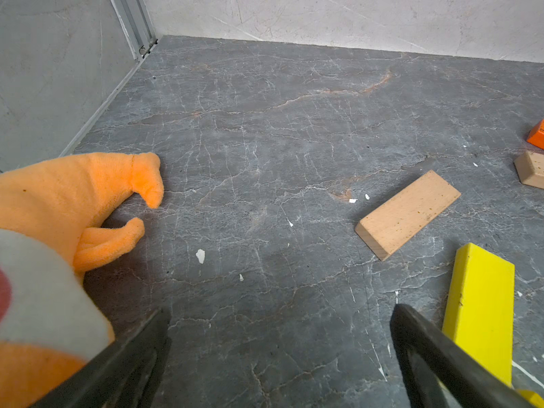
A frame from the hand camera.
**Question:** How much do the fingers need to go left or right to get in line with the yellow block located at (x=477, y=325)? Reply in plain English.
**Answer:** Centering the tool tip on the yellow block located at (x=477, y=325) calls for a sideways translation of 0.115 metres right.

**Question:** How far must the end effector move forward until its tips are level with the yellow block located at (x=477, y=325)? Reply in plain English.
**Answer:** The along-axis distance from the fingertips to the yellow block located at (x=477, y=325) works out to 0.024 metres.

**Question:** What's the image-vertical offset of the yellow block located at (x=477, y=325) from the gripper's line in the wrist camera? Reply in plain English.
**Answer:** In the eye-in-hand camera, the up/down gap between the gripper's aim and the yellow block located at (x=477, y=325) is 0.035 metres down.

